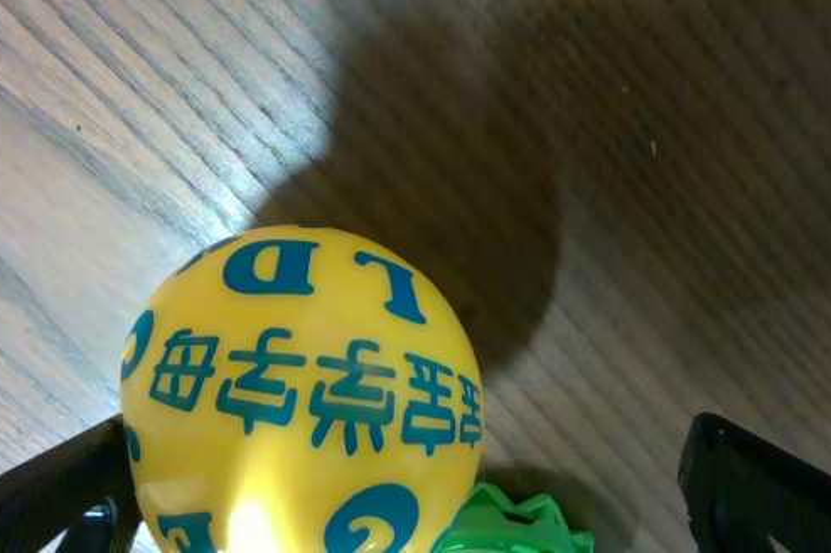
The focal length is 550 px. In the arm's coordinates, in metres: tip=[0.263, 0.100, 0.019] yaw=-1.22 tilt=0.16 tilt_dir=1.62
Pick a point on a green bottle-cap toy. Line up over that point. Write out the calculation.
Green bottle-cap toy: at (516, 521)
Where the gripper would land: (405, 444)
Error right in the image ~ 0.025 m
Error up in the image ~ -0.046 m
Image right, in the arm's axes = (cos(yaw), sin(yaw)) = (cos(-1.22), sin(-1.22)) = (0.344, -0.939)
Image up, in the arm's axes = (-sin(yaw), cos(yaw)) = (0.939, 0.344)
Move = error right * image right + error up * image up = 0.025 * (0.344, -0.939) + (-0.046) * (0.939, 0.344) = (-0.035, -0.039) m
Goal = tip + move = (0.263, 0.100) + (-0.035, -0.039) = (0.228, 0.061) m
Distance to move = sqrt((-0.035)**2 + (-0.039)**2) = 0.052 m
Lined up before the move (within 0.02 m)? 0.052 >= 0.02, so no
